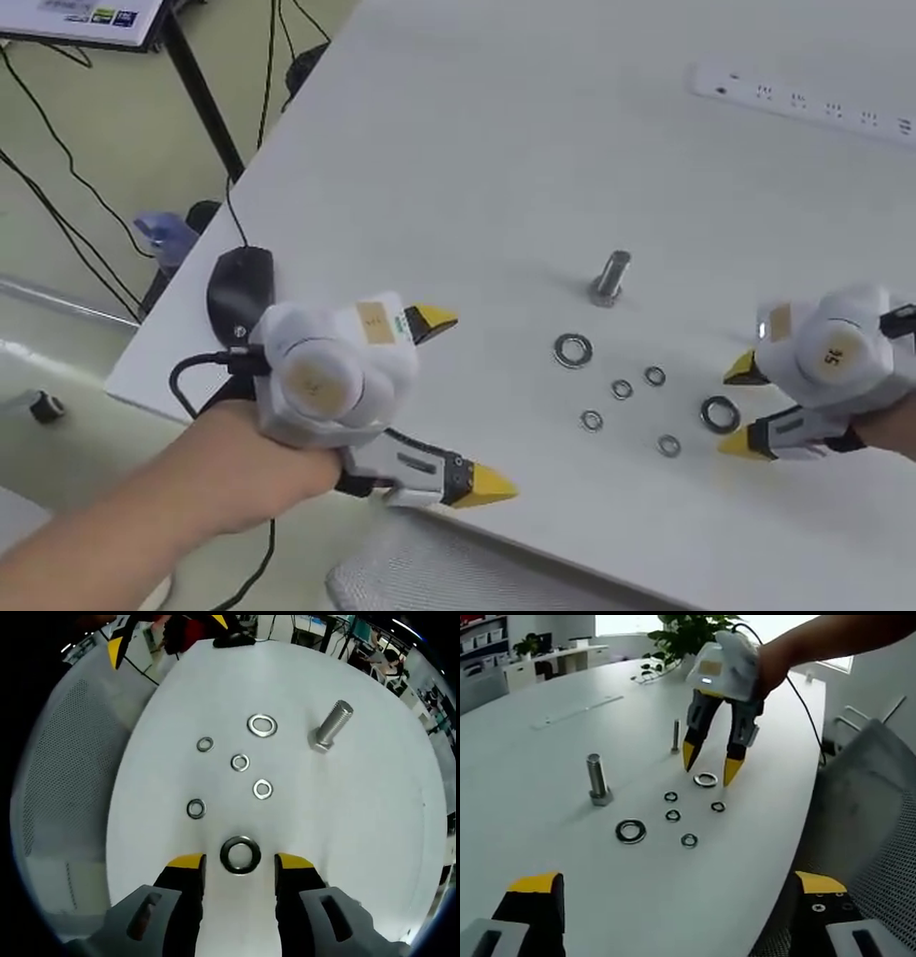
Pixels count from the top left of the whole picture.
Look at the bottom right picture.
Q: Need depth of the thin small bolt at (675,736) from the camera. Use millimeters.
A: 376mm
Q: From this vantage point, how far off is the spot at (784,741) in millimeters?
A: 479mm
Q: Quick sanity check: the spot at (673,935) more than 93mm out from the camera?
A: Yep
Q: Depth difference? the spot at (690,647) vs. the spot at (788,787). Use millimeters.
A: 443mm
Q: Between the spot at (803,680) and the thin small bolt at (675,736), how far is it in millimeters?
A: 1401mm
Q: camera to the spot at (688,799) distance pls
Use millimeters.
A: 303mm
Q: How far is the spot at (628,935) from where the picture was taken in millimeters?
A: 159mm
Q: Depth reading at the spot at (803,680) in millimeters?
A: 1307mm
